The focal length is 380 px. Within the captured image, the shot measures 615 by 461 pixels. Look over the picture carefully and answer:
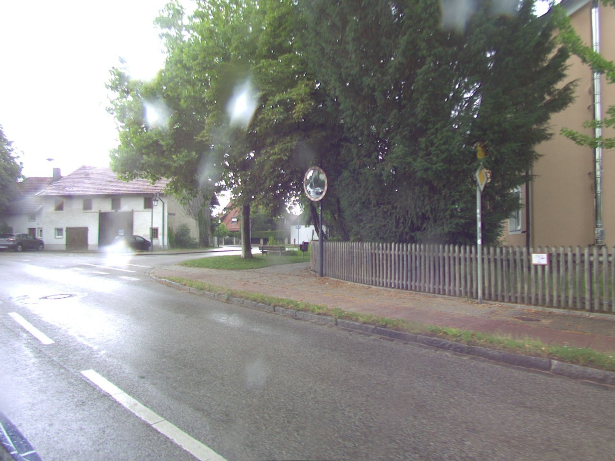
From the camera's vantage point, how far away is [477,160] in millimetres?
7137

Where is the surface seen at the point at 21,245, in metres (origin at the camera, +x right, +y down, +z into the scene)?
(-24.85, 1.28, 32.92)

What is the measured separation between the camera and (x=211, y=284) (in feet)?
32.9

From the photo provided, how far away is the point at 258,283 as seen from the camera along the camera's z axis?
1038 cm

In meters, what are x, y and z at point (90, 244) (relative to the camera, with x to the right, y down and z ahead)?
(-20.80, 1.31, 36.43)

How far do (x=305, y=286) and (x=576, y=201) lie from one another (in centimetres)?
839

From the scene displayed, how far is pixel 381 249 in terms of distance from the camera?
9.05 m

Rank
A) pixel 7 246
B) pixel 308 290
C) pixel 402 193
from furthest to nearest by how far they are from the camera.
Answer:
pixel 7 246, pixel 308 290, pixel 402 193

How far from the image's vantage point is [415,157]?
7510 millimetres

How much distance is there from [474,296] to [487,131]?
3016 mm

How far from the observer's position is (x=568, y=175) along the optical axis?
11408 millimetres

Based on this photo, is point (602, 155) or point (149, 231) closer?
point (602, 155)

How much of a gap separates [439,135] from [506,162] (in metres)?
1.35

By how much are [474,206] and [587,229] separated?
611cm

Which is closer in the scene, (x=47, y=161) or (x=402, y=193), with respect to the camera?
(x=402, y=193)

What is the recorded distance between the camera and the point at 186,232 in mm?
37383

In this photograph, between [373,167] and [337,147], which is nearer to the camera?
[373,167]

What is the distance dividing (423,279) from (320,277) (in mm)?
2903

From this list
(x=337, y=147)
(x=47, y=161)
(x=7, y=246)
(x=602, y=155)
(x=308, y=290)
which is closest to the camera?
(x=308, y=290)

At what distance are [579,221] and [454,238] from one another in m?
5.48

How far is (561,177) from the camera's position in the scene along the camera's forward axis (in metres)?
11.4

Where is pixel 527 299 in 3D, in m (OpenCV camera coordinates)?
(3.88, 1.17, 6.83)

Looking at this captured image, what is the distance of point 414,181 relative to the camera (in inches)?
315
